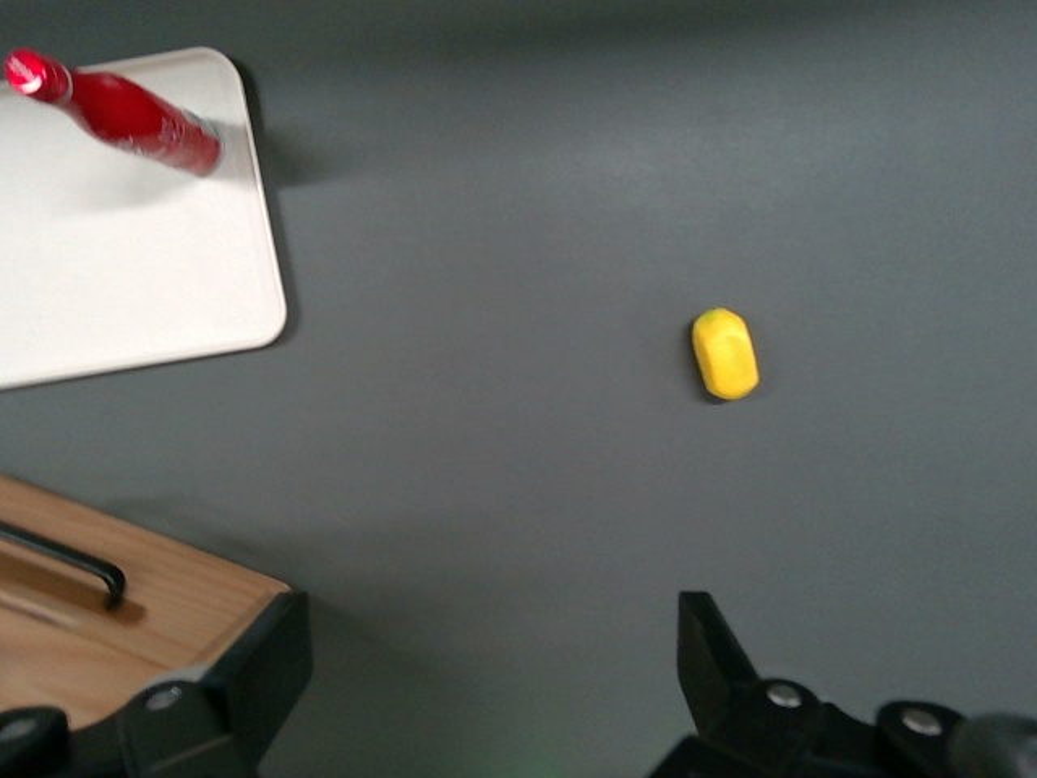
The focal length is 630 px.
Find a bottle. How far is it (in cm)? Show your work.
Pixel: (127, 117)
Opposite edges: (98, 137), (127, 79)
Span in the image = √((127 − 98)² + (137 − 79)²) = 65 px
True span ≈ 4.6 cm
Distance from the camera = focal length × true span / span in the image = 630 × 4.6 / 65 = 44.6 cm
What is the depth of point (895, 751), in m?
0.09
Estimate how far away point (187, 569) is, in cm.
55.9
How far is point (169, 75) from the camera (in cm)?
54.7
